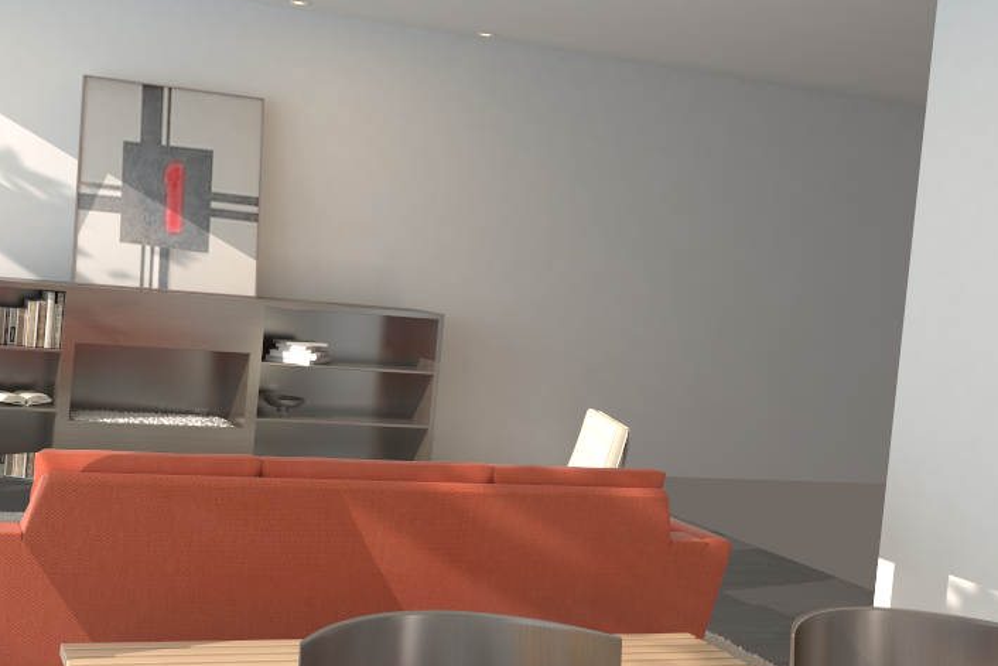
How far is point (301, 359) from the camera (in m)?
8.247
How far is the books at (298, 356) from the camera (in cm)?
826.4
